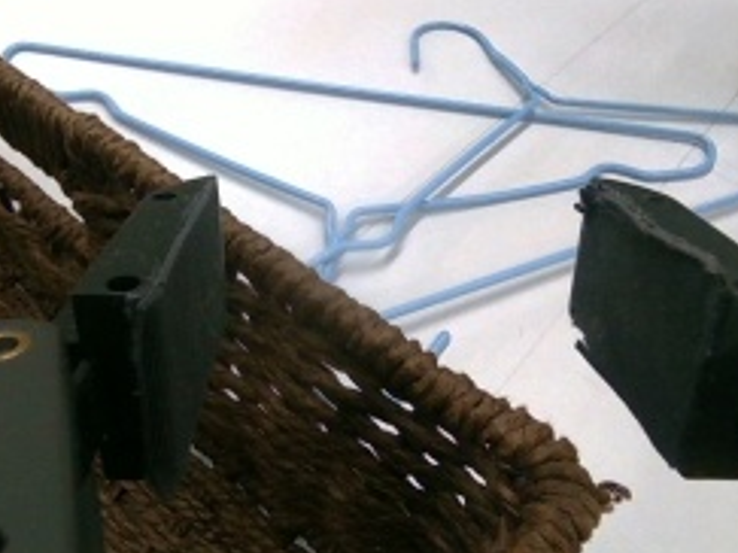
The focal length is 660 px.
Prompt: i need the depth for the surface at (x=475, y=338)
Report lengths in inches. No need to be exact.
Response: About 11 in from the camera.

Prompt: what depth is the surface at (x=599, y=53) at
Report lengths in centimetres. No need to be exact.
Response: About 43 cm.

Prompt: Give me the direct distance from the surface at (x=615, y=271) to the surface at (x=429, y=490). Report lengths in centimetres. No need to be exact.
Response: Close to 7 cm.

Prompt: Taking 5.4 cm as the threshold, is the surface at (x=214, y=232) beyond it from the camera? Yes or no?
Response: yes

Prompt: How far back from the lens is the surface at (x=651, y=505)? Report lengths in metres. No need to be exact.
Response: Depth: 0.24 m.

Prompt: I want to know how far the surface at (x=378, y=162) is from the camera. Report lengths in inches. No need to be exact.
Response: It's about 13 in away.

